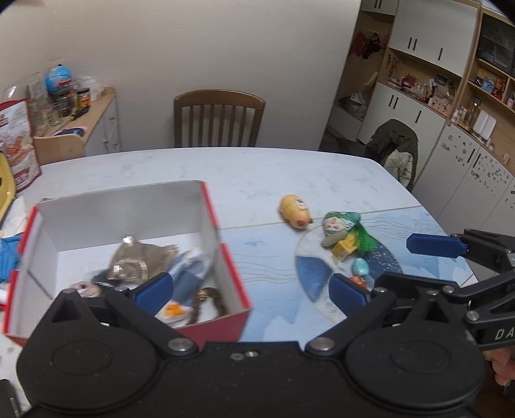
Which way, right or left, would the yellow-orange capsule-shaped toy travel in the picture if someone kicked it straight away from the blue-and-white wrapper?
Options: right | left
right
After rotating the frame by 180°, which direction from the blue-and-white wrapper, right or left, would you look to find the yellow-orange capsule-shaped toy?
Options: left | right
left
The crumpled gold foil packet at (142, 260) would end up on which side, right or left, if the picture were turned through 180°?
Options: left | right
right
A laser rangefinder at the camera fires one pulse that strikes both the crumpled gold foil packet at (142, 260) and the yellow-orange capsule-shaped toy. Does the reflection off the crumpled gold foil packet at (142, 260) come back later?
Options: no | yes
no
